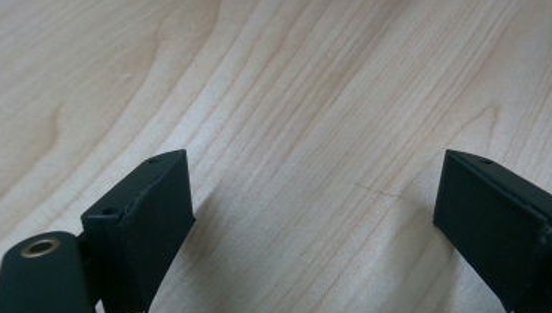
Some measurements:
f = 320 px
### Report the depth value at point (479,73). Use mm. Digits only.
125

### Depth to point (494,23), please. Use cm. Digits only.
13.7

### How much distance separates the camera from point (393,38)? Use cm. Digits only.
13.5

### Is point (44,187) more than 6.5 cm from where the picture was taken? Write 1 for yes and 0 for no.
1

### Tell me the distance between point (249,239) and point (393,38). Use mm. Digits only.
101

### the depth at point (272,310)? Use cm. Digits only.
9.2

